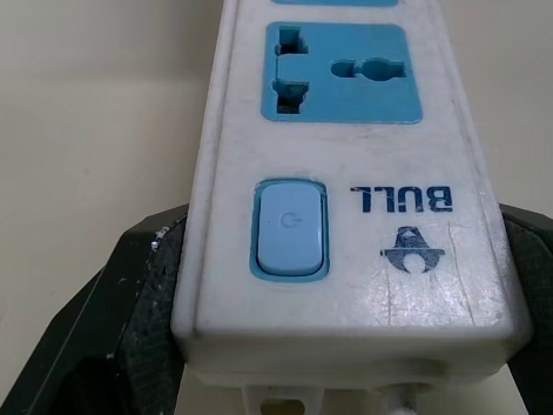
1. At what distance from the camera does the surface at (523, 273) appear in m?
0.074 metres
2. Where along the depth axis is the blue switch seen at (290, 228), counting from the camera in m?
0.076 metres
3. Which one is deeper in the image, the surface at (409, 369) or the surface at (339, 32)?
the surface at (339, 32)
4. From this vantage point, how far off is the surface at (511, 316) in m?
0.070 metres
